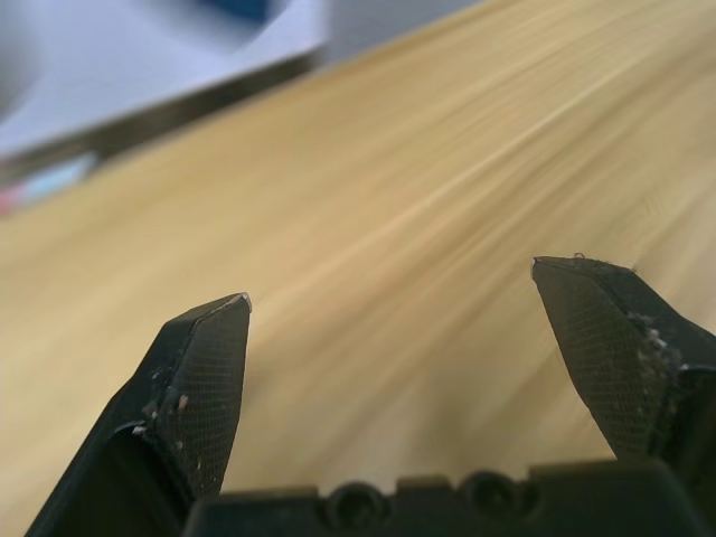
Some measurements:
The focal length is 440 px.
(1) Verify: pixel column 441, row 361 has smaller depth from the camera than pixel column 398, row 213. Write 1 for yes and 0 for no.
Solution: 1
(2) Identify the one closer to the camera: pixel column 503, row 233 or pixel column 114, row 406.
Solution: I'd say pixel column 114, row 406.
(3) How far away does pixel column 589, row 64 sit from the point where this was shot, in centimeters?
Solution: Approximately 29.7 cm.
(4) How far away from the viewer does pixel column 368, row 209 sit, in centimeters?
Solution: Pixel column 368, row 209 sits about 19.9 cm away.
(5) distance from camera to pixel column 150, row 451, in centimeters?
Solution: The depth is 6.1 cm.
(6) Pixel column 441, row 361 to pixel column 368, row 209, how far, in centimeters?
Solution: Just about 7.6 cm.
